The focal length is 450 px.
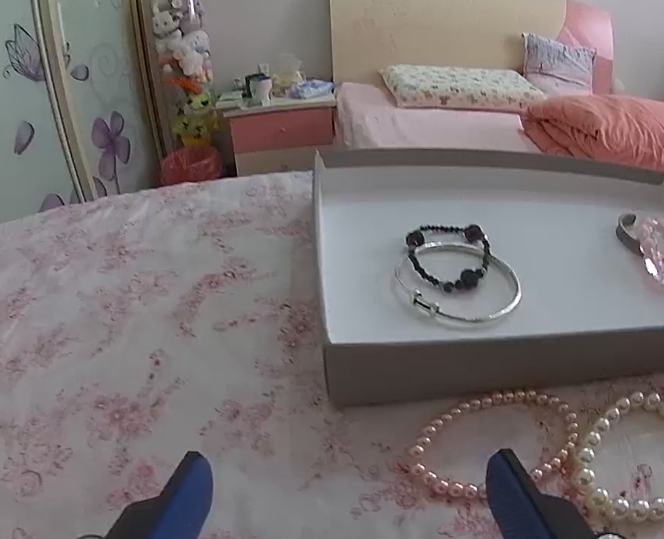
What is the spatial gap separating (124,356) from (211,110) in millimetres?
1875

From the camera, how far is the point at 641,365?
170mm

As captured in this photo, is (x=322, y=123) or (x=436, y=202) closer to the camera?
(x=436, y=202)

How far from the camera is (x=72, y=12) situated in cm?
117.0

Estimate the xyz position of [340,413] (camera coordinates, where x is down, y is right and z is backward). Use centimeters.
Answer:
(5.7, 0.3, -17.2)

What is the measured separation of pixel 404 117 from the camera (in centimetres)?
154.7

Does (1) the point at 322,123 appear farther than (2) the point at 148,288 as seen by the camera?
Yes

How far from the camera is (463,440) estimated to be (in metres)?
0.157

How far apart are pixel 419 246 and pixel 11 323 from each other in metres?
0.267

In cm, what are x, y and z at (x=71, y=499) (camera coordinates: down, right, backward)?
(8.6, -10.6, -13.8)

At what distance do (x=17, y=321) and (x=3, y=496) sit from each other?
5.33 inches

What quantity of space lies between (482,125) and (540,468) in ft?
5.075

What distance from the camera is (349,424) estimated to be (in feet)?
0.550

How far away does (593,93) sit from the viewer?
1965 mm

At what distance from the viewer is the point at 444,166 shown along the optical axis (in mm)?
333

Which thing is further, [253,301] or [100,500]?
[253,301]

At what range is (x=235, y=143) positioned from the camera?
6.102 feet

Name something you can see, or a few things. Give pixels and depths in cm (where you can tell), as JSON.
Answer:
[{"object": "pink pearl bracelet", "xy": [487, 442]}, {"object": "bed", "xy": [426, 120], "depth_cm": 153.5}, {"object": "white pearl bracelet", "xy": [644, 453]}]
